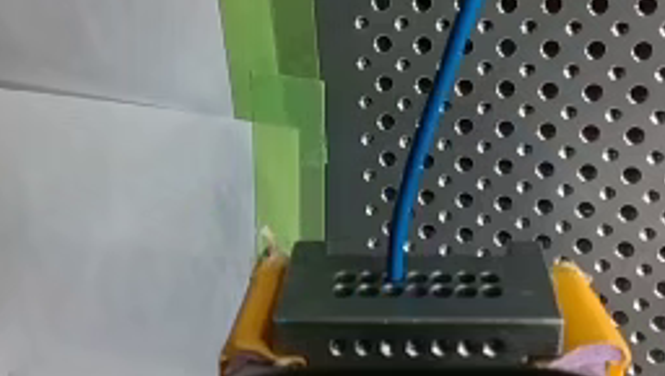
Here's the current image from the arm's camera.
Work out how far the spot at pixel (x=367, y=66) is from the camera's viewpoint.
15.3in

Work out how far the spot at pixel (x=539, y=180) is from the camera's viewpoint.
14.9in

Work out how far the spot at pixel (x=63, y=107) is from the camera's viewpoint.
18.1in

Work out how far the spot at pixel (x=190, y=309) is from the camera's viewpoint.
19.5in

